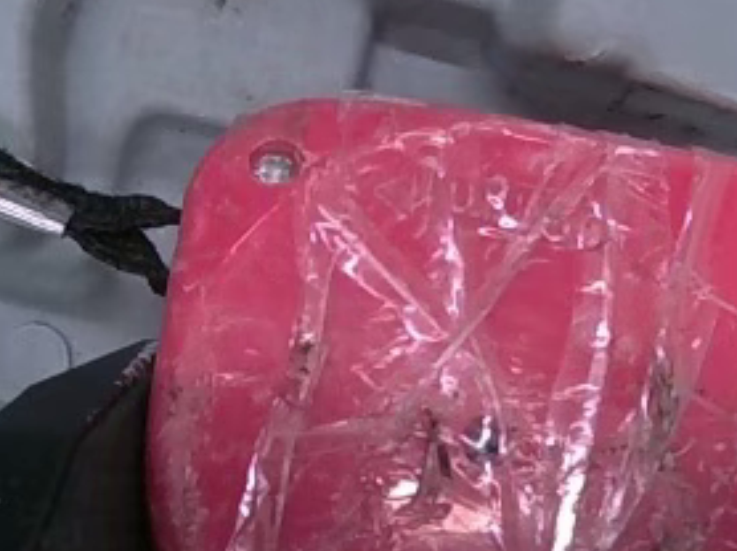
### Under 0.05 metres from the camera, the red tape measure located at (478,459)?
no

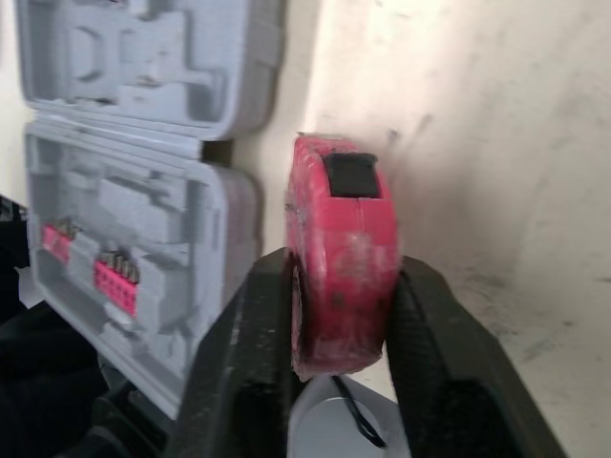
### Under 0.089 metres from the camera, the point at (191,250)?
no

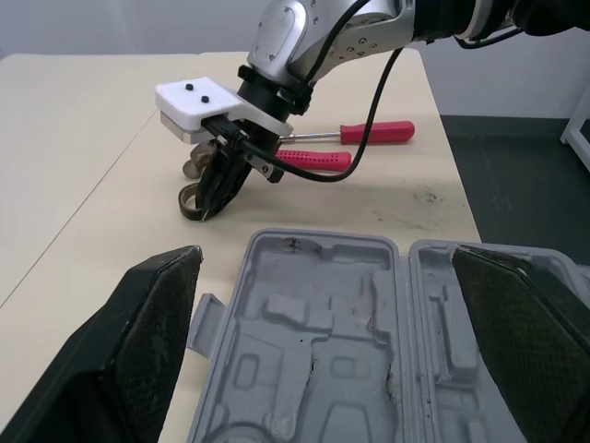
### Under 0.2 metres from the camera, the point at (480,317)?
yes

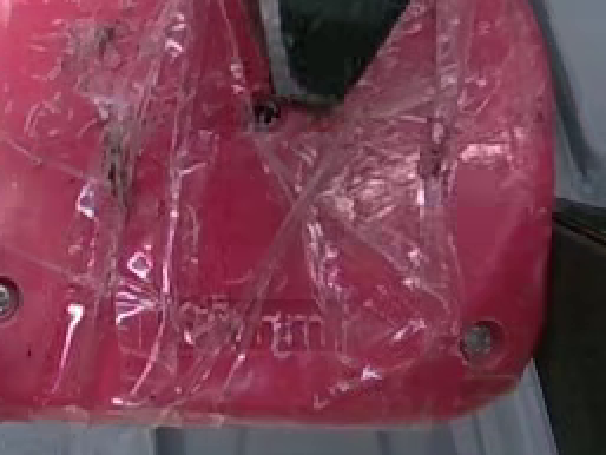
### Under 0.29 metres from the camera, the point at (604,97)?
yes

